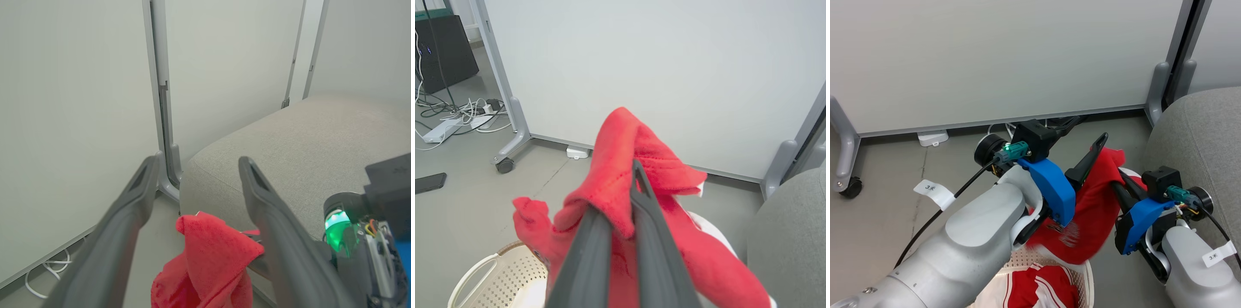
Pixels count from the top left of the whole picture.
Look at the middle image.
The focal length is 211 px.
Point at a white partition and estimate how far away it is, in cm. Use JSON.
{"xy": [653, 65], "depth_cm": 58.5}
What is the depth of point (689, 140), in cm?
68.8
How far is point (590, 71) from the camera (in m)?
0.66
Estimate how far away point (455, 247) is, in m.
0.59
